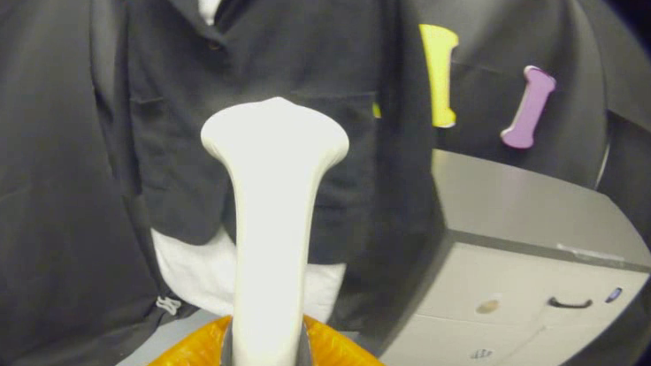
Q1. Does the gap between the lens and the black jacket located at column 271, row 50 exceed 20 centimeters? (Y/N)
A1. Y

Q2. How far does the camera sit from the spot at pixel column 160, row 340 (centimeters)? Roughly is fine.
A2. 103

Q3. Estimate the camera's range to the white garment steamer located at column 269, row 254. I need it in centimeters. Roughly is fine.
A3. 12

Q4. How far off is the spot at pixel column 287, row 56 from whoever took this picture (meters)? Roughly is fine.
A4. 0.29

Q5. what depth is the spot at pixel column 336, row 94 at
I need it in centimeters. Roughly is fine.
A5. 29

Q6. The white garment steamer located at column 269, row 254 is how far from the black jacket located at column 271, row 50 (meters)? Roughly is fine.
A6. 0.27

